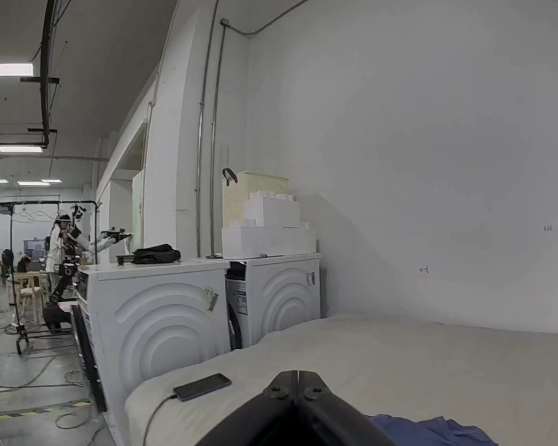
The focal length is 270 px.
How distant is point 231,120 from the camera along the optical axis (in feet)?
7.461

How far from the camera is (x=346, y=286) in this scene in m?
1.560

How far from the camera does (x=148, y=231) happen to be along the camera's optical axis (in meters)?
2.317

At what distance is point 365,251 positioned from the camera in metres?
1.488

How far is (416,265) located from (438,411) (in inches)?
36.67

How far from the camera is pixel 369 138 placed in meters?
1.503

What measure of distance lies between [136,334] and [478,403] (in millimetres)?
1035

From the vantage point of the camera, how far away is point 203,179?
2.048 meters

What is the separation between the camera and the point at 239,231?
1.228 m

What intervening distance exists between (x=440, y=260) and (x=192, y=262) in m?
1.184

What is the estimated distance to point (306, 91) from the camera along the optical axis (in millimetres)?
1881

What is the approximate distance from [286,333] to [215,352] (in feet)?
1.042

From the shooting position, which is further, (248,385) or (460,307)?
(460,307)

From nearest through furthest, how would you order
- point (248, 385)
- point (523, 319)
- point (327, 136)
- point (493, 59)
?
point (248, 385) → point (523, 319) → point (493, 59) → point (327, 136)

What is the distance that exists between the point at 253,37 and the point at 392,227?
2.476 meters

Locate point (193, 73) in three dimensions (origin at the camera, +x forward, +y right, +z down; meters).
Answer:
(2.050, -0.752, -1.316)

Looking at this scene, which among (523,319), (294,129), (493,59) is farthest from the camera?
(294,129)

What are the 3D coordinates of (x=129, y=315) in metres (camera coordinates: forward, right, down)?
(0.773, -0.508, 0.294)

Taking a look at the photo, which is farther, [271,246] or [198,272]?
[271,246]

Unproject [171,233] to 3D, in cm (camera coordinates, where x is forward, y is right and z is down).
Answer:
(190.0, -80.2, 6.4)

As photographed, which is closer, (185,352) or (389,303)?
(185,352)

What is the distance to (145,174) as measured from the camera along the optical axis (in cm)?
249.4

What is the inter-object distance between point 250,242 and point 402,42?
1.534m
